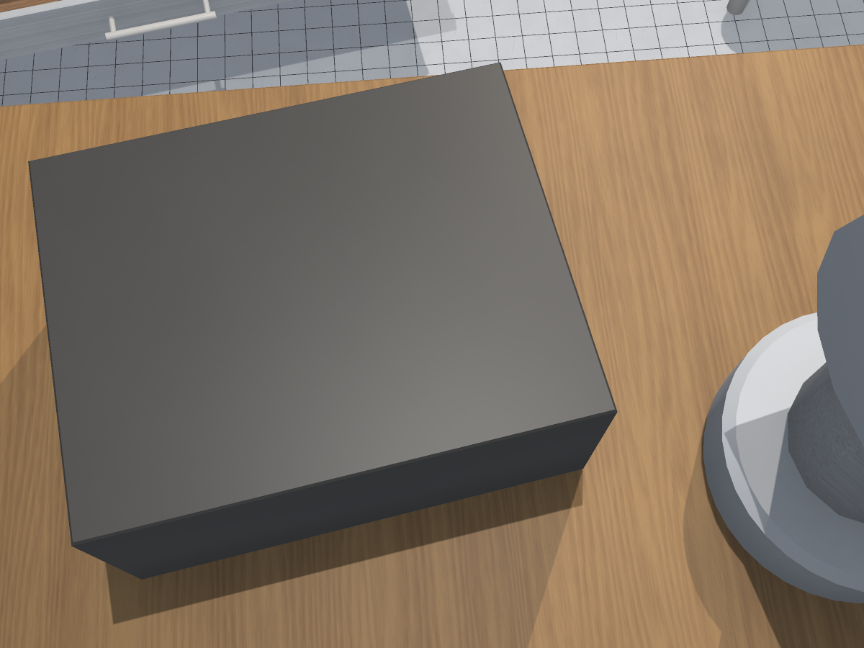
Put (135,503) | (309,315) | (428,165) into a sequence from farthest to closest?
1. (428,165)
2. (309,315)
3. (135,503)

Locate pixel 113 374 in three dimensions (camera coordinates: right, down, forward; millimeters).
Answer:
(-104, 16, 320)

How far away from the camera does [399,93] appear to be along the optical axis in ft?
1.182

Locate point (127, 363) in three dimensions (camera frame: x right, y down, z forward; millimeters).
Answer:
(-100, 13, 321)

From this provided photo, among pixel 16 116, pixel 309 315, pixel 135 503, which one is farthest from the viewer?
pixel 16 116

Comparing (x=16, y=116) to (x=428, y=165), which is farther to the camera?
(x=16, y=116)

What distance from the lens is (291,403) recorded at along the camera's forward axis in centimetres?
31.6

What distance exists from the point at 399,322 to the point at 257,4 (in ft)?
3.783

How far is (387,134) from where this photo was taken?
35.4 cm

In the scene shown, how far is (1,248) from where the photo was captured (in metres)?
0.425

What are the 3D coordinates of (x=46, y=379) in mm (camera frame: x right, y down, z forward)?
(-158, 23, 403)

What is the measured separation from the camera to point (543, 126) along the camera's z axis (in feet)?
1.470

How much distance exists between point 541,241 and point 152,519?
156 mm

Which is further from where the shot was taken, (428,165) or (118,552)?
(428,165)

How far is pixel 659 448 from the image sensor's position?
39.2cm

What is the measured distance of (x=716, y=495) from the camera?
0.376 meters

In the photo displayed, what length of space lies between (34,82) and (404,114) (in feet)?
4.584

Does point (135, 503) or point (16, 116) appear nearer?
point (135, 503)

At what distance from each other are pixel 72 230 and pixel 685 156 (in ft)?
0.863

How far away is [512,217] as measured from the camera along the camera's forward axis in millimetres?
341

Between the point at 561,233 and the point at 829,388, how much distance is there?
5.62 inches

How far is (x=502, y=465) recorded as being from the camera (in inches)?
13.63

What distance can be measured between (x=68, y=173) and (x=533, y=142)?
20.2cm
